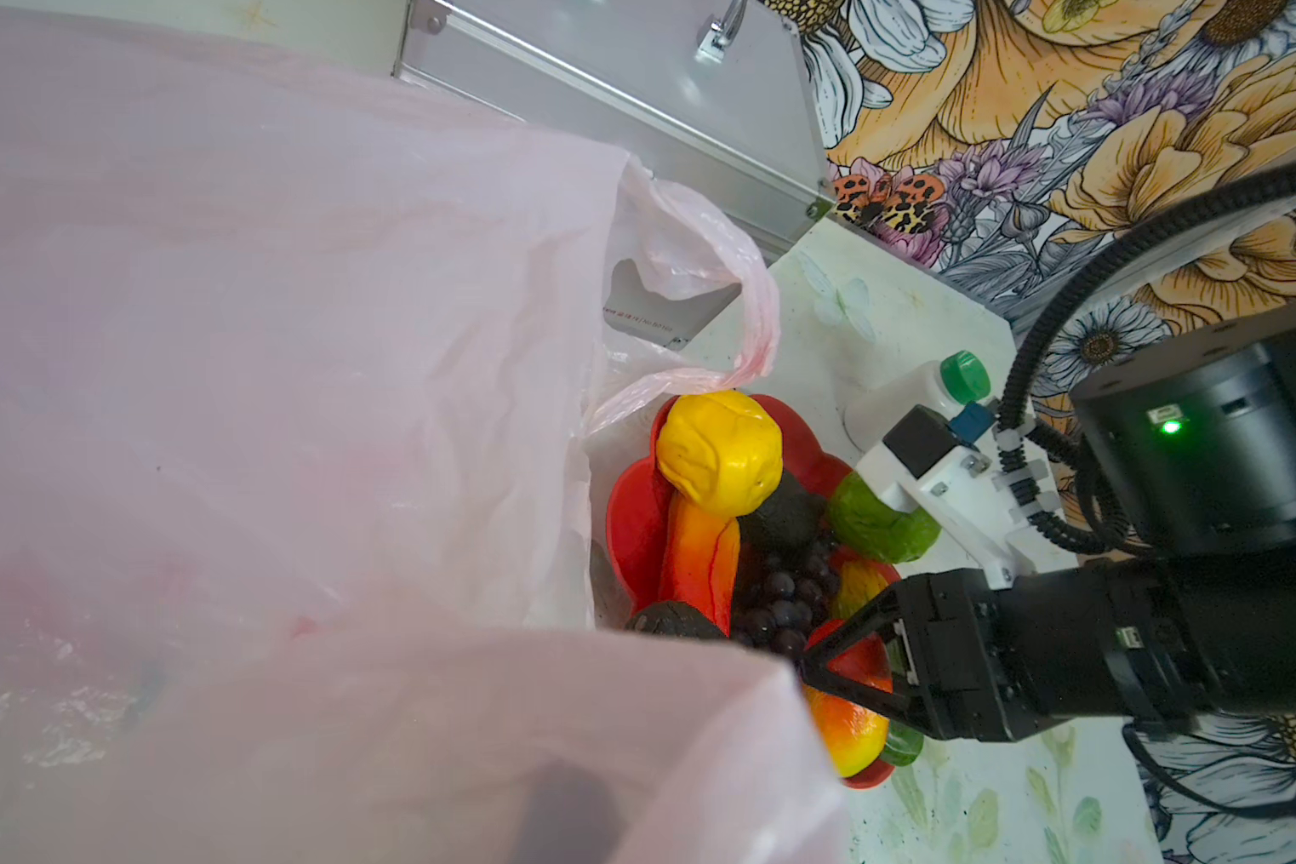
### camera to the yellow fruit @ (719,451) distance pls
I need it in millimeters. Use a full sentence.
The distance from the camera to the yellow fruit @ (719,451) is 351 millimeters.

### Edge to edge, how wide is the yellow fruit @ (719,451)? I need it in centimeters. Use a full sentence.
Side to side, the width of the yellow fruit @ (719,451) is about 8.0 centimeters.

